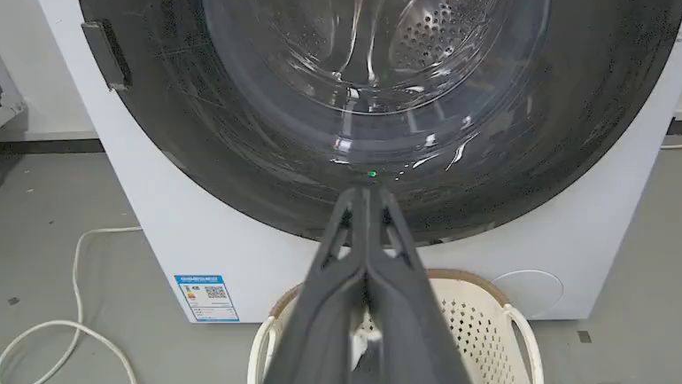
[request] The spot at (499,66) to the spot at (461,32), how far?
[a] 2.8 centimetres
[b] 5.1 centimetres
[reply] b
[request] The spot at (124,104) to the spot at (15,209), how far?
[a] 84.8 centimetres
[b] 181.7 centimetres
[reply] a
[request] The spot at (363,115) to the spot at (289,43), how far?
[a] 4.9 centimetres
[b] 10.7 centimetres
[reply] b
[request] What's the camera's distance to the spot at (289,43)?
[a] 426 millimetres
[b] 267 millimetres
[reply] a
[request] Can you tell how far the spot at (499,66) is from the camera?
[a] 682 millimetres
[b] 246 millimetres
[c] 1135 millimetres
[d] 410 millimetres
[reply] d
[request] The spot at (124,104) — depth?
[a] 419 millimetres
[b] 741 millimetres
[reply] a
